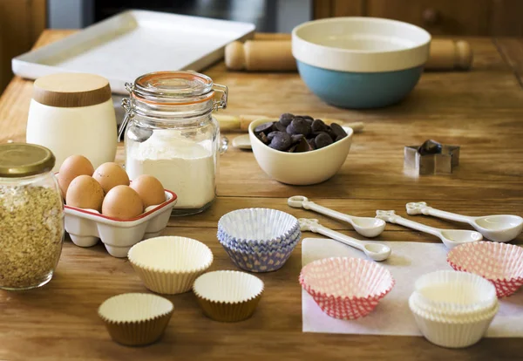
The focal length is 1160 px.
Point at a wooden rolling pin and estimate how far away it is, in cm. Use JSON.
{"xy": [288, 62], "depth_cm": 192.1}
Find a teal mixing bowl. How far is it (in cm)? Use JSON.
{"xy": [360, 59], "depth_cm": 167.9}
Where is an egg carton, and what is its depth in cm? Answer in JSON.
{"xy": [118, 228], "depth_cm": 124.9}
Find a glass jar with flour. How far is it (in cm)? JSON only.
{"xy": [175, 134], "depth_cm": 134.8}
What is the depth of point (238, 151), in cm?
157.5
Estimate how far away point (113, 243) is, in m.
1.260
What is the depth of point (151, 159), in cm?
134.1
